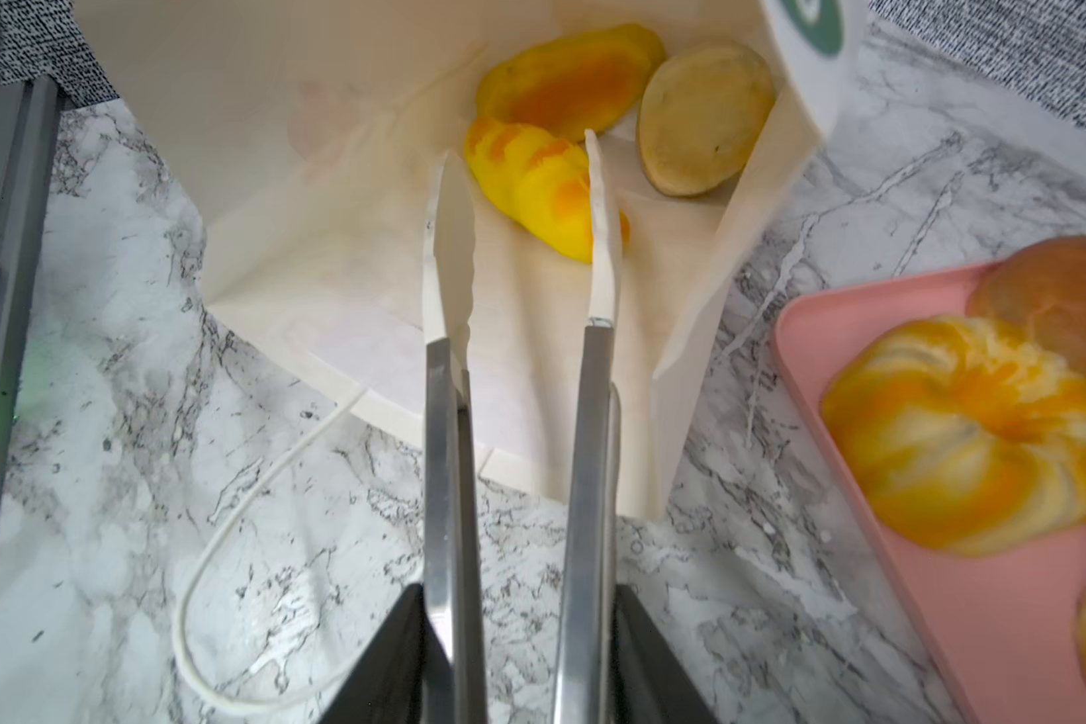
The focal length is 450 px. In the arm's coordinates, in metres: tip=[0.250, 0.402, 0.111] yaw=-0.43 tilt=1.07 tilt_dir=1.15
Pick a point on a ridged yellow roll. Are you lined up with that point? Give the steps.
Ridged yellow roll: at (525, 181)
Going straight down, the gripper lands at: (520, 643)
Error right in the image ≈ 0.003 m
Error up in the image ≈ 0.196 m
Image right, in the arm's axes = (cos(yaw), sin(yaw)) = (cos(-0.43), sin(-0.43)) = (0.909, -0.417)
Image up, in the arm's axes = (-sin(yaw), cos(yaw)) = (0.417, 0.909)
Move = error right × image right + error up × image up = 0.003 × (0.909, -0.417) + 0.196 × (0.417, 0.909) = (0.084, 0.177) m
New position = tip + move = (0.250, 0.402) + (0.084, 0.177) = (0.334, 0.579) m
Length of the move = √(0.084² + 0.177²) = 0.196 m
Lined up (within 0.02 m)? 0.196 ≥ 0.02, so no
